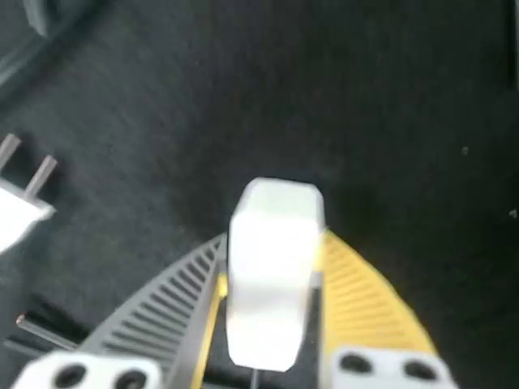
Which side of the white block located at <276, 227>, right or left, should a spoon go if it must sit between the white block located at <276, 227> and the plug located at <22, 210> in the picture?
=> Left
Dragging the mouse pointer from the white block located at <276, 227> to the plug in this image, which way would it move, right or left?
=> Left
